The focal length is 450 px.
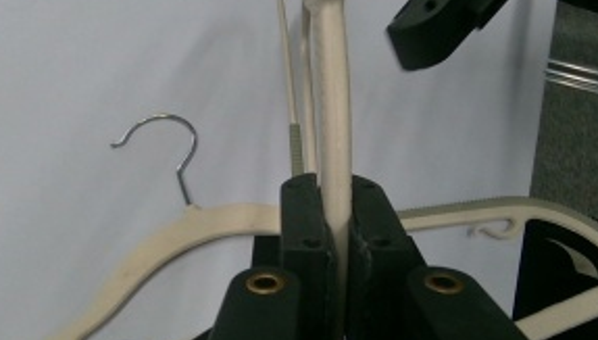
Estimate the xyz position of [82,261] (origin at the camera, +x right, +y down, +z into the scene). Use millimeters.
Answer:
(-117, 49, 236)

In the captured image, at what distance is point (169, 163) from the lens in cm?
27.2

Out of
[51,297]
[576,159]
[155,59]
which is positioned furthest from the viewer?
[576,159]

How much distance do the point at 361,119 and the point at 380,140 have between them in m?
0.020

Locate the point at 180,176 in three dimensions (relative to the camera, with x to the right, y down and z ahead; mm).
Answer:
(-71, 4, 267)

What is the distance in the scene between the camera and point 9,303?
8.74 inches

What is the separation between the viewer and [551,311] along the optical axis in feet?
0.723

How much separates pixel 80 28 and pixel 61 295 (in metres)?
0.215

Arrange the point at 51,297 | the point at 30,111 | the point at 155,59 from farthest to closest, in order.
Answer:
the point at 155,59
the point at 30,111
the point at 51,297

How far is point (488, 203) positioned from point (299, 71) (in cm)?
14.9

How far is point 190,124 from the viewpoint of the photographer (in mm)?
288

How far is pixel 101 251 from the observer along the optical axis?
9.41 inches

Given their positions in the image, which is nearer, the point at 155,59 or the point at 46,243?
the point at 46,243

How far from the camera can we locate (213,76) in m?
0.315

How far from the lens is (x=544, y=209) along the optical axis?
25.0 centimetres

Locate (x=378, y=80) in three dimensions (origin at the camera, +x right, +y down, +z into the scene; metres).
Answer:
(0.053, -0.061, 0.313)

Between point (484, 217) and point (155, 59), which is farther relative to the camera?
point (155, 59)

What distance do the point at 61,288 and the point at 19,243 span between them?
0.132 ft

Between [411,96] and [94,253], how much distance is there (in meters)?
0.218

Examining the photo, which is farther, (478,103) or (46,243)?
(478,103)

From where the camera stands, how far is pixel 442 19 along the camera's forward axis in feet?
0.370

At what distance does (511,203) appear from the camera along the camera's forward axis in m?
0.255

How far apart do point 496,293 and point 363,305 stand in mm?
181
